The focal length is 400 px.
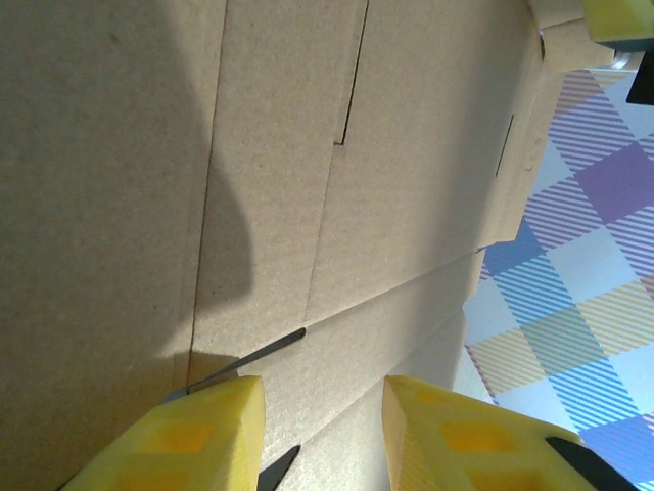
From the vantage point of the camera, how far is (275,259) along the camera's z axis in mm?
94

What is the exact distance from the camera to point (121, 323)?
64mm

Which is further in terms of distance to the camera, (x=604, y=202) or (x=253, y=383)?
(x=604, y=202)

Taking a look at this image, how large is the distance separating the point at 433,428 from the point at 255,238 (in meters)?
0.050

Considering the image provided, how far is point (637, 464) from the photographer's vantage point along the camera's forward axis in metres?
0.575

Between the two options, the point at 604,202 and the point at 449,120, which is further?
the point at 604,202

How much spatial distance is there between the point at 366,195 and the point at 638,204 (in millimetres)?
620

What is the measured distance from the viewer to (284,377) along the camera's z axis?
0.112 meters

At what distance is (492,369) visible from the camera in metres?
0.660

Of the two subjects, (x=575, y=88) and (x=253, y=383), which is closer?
(x=253, y=383)

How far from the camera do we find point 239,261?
0.084 meters

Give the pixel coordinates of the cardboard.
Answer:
(308, 184)

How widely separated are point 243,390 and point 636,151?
686 millimetres

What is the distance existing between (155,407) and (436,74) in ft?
0.445

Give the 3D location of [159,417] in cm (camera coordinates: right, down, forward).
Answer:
(-2.9, 3.0, 7.1)

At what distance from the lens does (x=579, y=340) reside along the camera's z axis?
601 mm

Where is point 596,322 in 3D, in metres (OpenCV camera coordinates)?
(0.409, 0.113, 0.590)

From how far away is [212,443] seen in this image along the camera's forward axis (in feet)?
0.208
